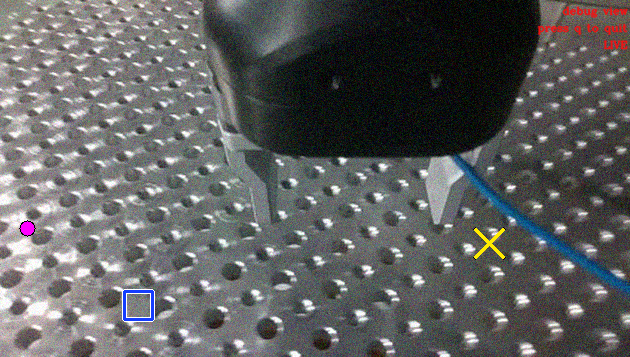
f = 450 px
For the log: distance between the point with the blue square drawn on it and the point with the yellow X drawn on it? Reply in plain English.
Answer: The distance is about 0.144 meters.
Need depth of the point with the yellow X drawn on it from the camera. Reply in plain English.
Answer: Around 0.194 meters.
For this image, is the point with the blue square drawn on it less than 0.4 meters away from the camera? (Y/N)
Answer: Y.
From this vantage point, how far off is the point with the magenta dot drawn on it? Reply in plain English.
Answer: 0.189 meters or so.
